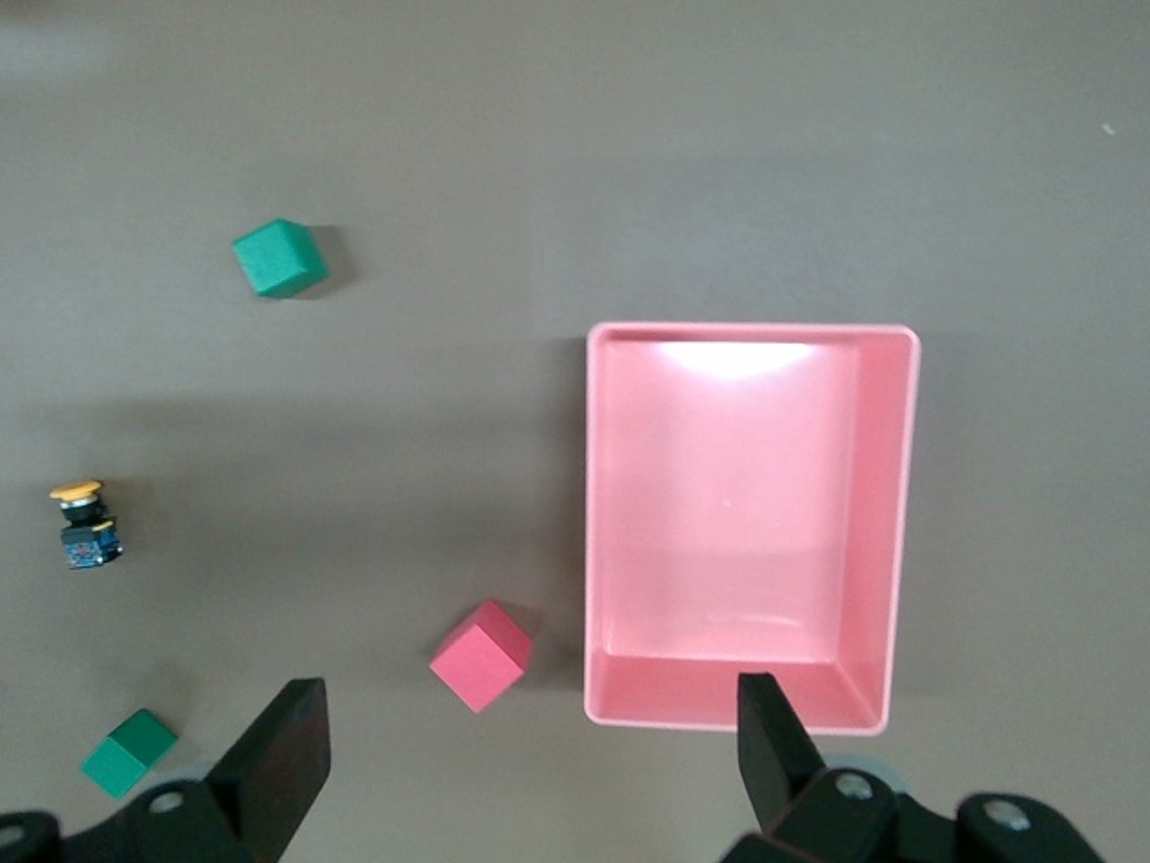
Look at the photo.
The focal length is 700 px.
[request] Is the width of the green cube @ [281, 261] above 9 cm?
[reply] No
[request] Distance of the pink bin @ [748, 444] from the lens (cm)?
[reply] 61.6 cm
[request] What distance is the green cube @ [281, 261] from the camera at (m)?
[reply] 0.577 m
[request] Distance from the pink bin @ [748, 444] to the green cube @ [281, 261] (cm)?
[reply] 42.8 cm
